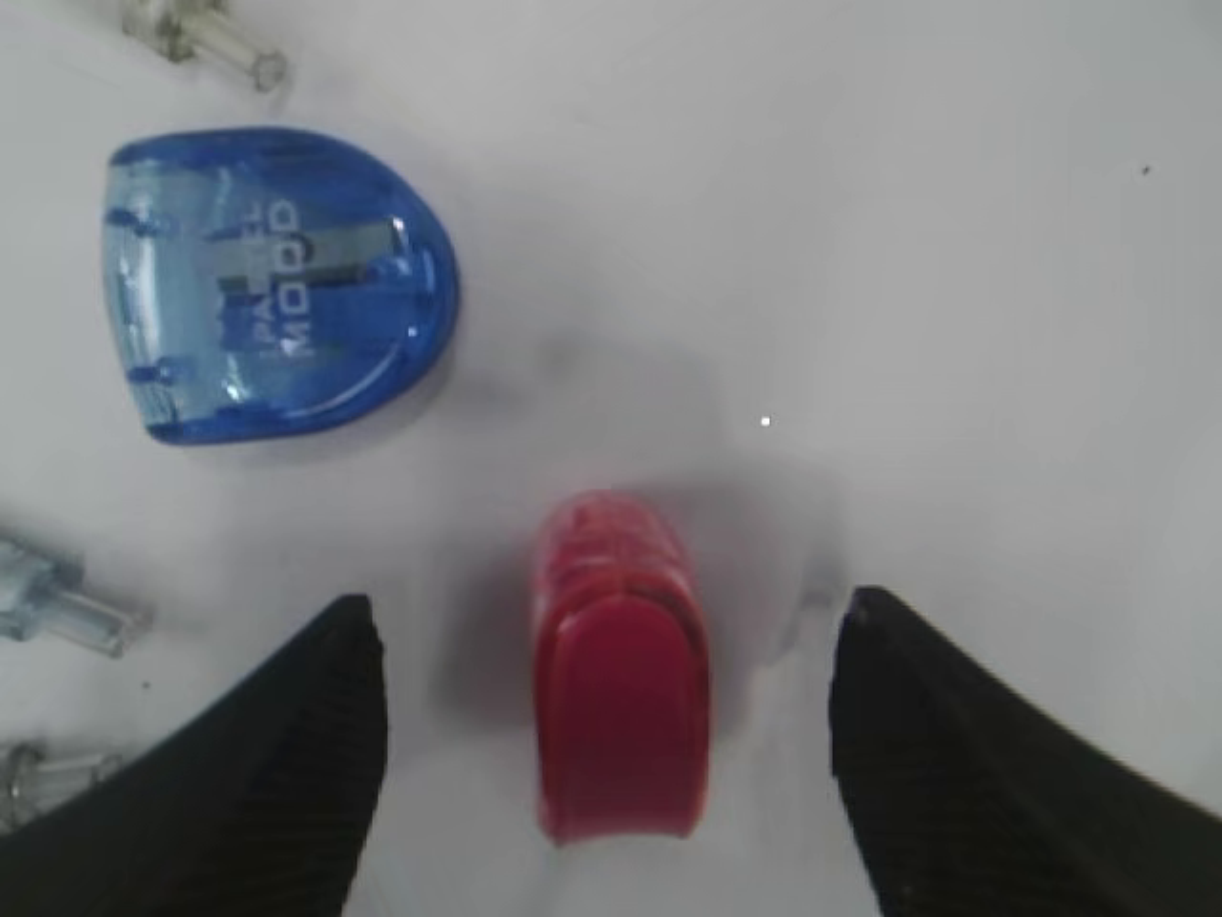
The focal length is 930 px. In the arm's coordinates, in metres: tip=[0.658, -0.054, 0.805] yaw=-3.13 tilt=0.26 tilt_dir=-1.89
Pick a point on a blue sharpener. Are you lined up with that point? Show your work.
Blue sharpener: at (277, 287)
Where the gripper would land: (606, 619)
Offset right in the picture ~ -0.039 m
Offset up in the picture ~ 0.042 m
Picture right, in the arm's axes = (cos(yaw), sin(yaw)) = (cos(-3.13), sin(-3.13)) = (-1.000, -0.012)
Picture up, in the arm's axes = (-sin(yaw), cos(yaw)) = (0.012, -1.000)
Move = offset right * picture right + offset up * picture up = -0.039 * (-1.000, -0.012) + 0.042 * (0.012, -1.000) = (0.040, -0.042) m
Target = tip + move = (0.658, -0.054) + (0.040, -0.042) = (0.698, -0.096) m
Distance to move = sqrt(0.040**2 + (-0.042)**2) = 0.058 m
Lined up (within 0.02 m)? 0.058 >= 0.02, so no
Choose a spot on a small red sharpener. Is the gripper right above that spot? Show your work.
Small red sharpener: at (615, 690)
Where the gripper would land: (606, 619)
Offset right in the picture ~ -0.001 m
Offset up in the picture ~ 0.001 m
Picture right, in the arm's axes = (cos(yaw), sin(yaw)) = (cos(-3.13), sin(-3.13)) = (-1.000, -0.012)
Picture up, in the arm's axes = (-sin(yaw), cos(yaw)) = (0.012, -1.000)
Move = offset right * picture right + offset up * picture up = -0.001 * (-1.000, -0.012) + 0.001 * (0.012, -1.000) = (0.001, -0.001) m
Target = tip + move = (0.658, -0.054) + (0.001, -0.001) = (0.659, -0.055) m
Distance to move = sqrt(0.001**2 + (-0.001)**2) = 0.001 m
Lined up (within 0.02 m)? 0.001 < 0.02, so yes
